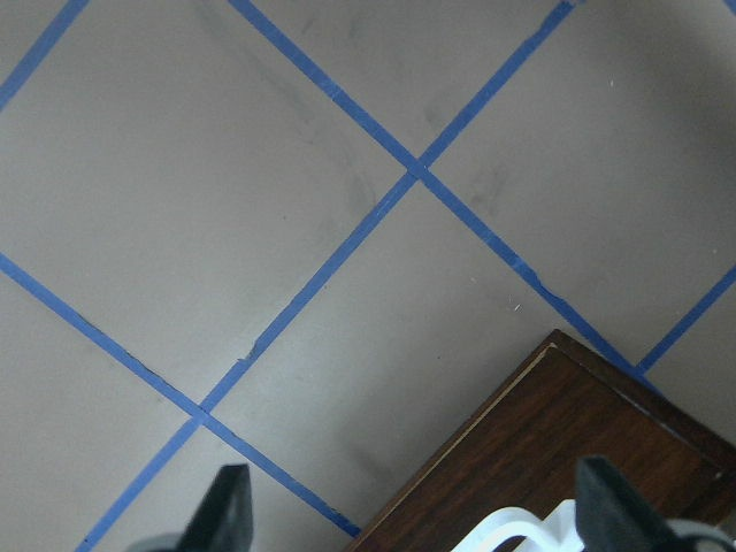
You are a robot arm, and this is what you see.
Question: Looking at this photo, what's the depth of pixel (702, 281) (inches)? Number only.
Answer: 16.3

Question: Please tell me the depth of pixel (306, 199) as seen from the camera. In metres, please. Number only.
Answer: 0.380

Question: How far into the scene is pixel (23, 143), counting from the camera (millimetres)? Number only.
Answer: 359

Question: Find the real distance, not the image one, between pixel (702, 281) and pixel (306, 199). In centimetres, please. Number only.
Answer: 31.3

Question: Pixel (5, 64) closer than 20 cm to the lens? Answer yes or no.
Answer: no

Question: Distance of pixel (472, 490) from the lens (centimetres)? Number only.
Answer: 35.1

